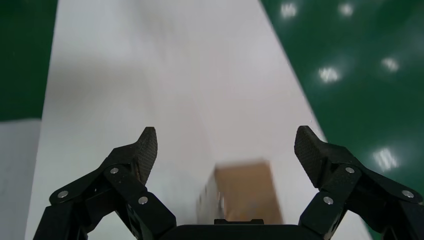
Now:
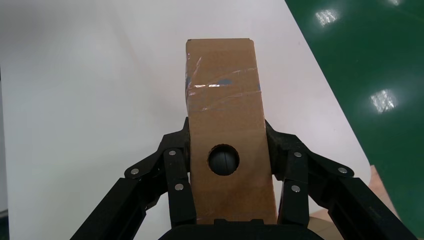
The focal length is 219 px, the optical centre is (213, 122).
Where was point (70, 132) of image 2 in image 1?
hidden
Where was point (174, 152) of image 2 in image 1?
on the gripper
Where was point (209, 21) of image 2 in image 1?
[230, 93]
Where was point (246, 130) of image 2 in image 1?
out of view
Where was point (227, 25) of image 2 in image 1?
[246, 98]
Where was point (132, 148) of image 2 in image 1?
hidden
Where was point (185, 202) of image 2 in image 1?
on the gripper
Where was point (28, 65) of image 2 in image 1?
[62, 124]
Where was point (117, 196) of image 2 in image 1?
on the gripper
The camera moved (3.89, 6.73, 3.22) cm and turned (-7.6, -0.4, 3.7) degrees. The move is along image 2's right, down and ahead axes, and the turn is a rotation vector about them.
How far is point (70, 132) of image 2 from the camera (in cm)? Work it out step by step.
In image 1: hidden, so can't triangulate
Depth by eye ≈ 34.4 cm
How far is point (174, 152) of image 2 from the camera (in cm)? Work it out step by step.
In image 1: it moves with the camera, so can't triangulate
Depth by eye ≈ 11.7 cm
